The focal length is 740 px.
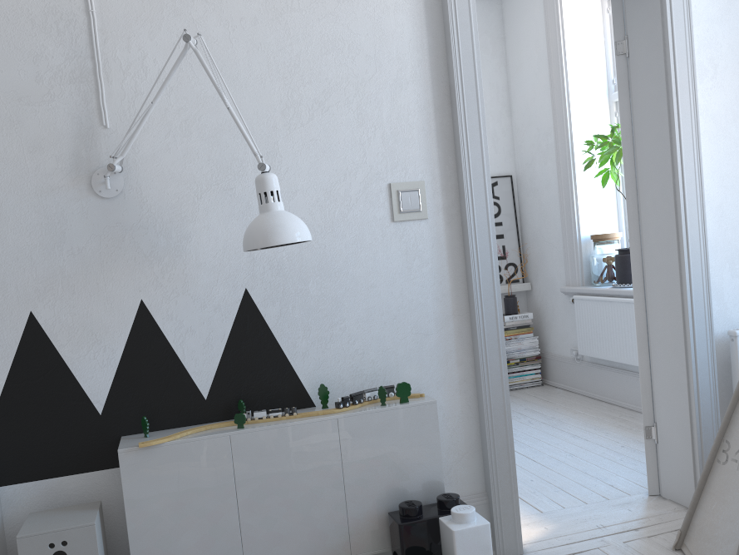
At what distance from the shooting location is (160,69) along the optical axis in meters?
2.28

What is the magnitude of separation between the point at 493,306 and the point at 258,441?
3.00ft

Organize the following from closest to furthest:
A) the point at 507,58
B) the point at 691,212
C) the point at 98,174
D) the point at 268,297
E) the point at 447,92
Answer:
the point at 98,174
the point at 268,297
the point at 447,92
the point at 691,212
the point at 507,58

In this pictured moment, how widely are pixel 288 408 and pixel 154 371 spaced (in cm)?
43

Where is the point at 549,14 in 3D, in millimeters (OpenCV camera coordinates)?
(1207, -1756, 4977)

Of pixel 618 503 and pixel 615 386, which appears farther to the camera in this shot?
pixel 615 386

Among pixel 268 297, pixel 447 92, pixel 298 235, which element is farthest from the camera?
pixel 447 92

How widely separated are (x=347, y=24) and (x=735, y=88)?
5.02 feet

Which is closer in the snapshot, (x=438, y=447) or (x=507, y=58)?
(x=438, y=447)

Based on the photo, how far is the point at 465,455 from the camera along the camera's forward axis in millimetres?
2555

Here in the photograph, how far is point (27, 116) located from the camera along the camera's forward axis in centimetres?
218

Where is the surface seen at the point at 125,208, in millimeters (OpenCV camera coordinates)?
(-744, -210, 2254)

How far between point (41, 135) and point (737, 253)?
2.50m

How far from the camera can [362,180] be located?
2450mm

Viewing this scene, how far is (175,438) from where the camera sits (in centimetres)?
215

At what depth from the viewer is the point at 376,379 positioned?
247 centimetres

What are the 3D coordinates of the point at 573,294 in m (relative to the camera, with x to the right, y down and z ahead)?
(1.38, 0.12, 5.01)

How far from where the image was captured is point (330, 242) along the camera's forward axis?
2424 mm

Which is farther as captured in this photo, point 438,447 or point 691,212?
point 691,212

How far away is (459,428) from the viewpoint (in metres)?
2.55

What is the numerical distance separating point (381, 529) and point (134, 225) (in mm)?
1213

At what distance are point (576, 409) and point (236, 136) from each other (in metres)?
3.12

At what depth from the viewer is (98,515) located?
2.08 meters
